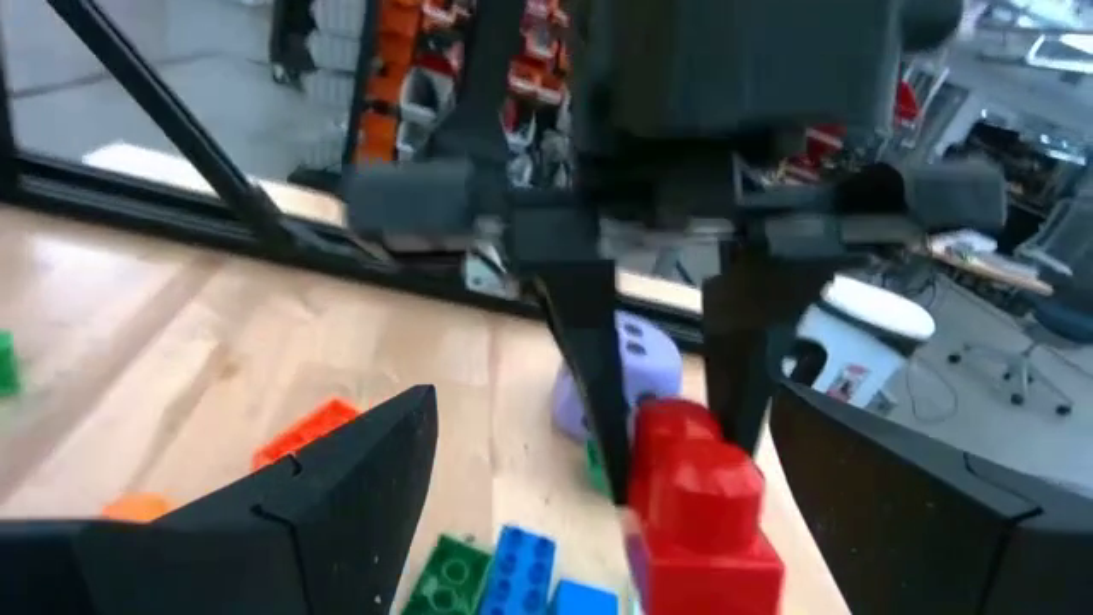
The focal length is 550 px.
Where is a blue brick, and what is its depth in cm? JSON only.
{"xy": [518, 586], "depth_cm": 27.1}
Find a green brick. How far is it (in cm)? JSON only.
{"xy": [450, 586], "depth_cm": 26.6}
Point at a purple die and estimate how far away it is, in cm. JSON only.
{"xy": [646, 347], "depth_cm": 41.2}
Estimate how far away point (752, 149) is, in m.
0.14
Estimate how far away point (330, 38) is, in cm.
225.8
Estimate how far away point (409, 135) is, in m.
2.11
